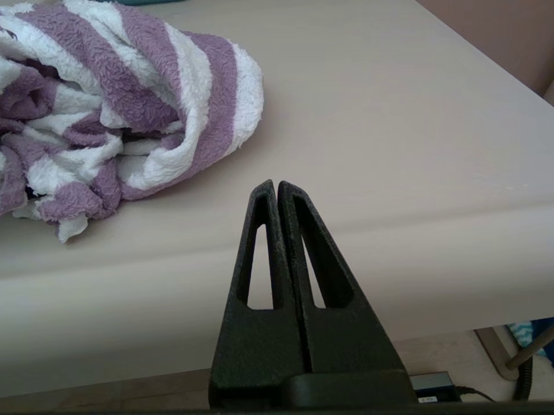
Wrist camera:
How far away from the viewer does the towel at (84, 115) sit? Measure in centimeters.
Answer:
20.9 cm
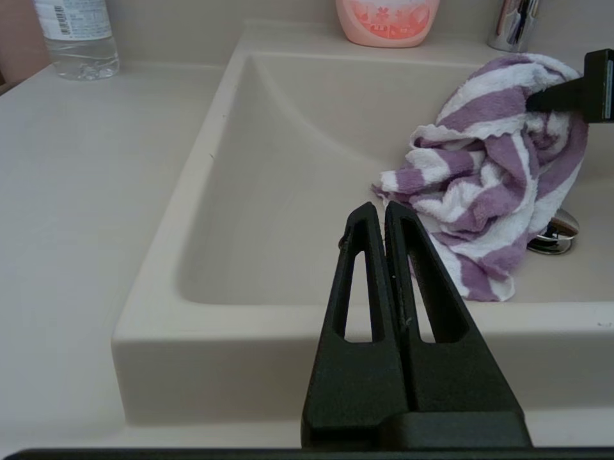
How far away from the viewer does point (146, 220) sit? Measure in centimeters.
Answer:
28.5 cm
